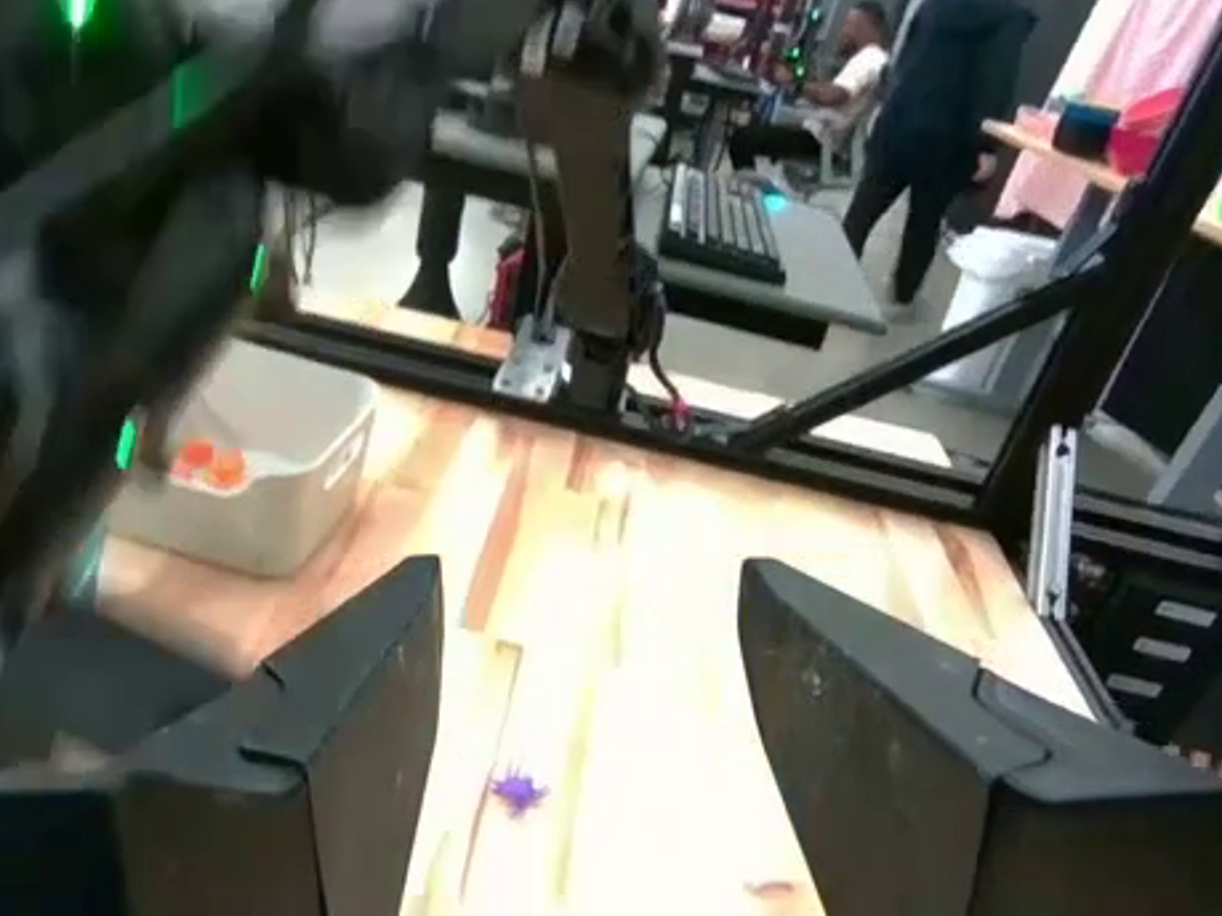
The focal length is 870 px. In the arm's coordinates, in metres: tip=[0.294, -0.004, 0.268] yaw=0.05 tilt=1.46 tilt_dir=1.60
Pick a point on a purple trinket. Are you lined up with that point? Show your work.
Purple trinket: pixel (515, 789)
Spot straight below the gripper: below the picture
Error right in the picture ≈ 0.043 m
Error up in the picture ≈ 0.207 m
Picture right, in the arm's axes = (cos(yaw), sin(yaw)) = (cos(0.05), sin(0.05)) = (0.999, 0.050)
Picture up, in the arm's axes = (-sin(yaw), cos(yaw)) = (-0.050, 0.999)
Move = error right * picture right + error up * picture up = 0.043 * (0.999, 0.050) + 0.207 * (-0.050, 0.999) = (0.033, 0.209) m
New position = tip + move = (0.294, -0.004) + (0.033, 0.209) = (0.327, 0.205) m
Length of the move = sqrt(0.033^2 + 0.209^2) = 0.212 m
Lined up (within 0.02 m)? 0.212 >= 0.02, so no
